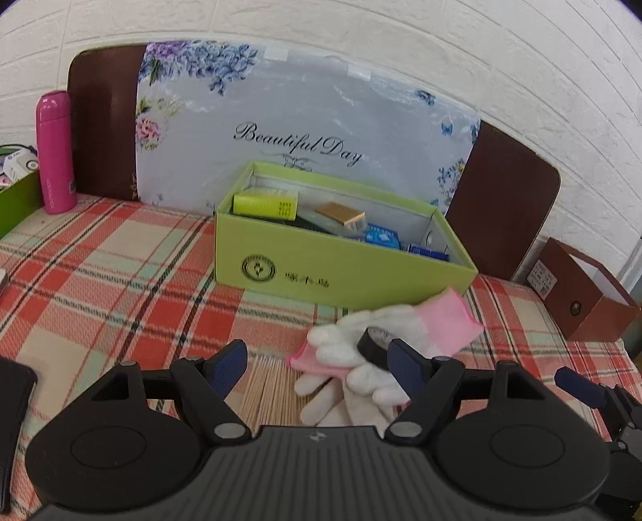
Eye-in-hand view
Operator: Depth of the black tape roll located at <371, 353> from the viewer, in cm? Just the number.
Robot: 23.6
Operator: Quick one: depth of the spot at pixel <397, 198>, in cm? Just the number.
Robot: 40.1
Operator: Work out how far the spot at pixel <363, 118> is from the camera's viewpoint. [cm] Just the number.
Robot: 34.4
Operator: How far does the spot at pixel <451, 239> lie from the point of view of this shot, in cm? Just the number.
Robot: 35.1
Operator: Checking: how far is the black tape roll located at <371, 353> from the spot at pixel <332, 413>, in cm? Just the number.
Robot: 6.0
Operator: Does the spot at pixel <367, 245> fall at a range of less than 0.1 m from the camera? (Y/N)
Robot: N
